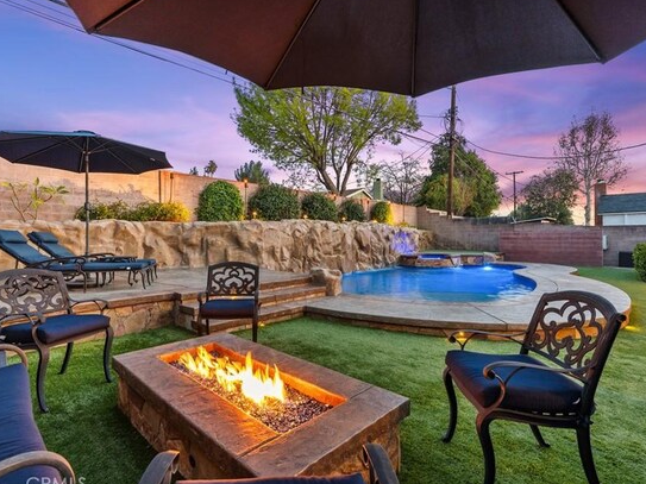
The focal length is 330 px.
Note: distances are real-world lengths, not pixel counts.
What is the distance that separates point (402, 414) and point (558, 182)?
27555 millimetres

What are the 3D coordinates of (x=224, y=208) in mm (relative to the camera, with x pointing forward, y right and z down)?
(9955, -3072, -1024)

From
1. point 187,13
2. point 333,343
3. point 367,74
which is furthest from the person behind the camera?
point 333,343

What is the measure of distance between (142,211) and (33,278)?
20.2 ft

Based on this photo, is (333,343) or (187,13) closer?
(187,13)

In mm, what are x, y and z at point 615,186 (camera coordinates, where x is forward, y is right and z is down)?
(22143, 19275, -3685)

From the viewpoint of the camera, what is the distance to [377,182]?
2006 cm

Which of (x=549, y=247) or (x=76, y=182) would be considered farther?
(x=549, y=247)

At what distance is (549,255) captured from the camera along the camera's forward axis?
14.4 meters

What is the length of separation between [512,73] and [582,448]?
7.28 feet

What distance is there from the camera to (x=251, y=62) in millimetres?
2221

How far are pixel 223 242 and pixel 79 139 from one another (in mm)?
4014

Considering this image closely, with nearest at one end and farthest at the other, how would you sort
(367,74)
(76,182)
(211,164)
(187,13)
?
(187,13)
(367,74)
(76,182)
(211,164)

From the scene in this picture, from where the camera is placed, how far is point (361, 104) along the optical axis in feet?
57.2

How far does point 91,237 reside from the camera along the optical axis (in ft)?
22.3

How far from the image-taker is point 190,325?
4.20 metres

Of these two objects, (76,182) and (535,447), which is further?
(76,182)

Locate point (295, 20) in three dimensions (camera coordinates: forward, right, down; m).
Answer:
(1.97, -0.17, -1.34)

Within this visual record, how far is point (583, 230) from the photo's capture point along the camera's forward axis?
13.7m

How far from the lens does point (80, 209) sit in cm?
761

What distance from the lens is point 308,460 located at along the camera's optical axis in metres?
1.31

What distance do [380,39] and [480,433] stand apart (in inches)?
91.2

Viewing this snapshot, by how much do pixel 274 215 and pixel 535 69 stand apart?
9859mm
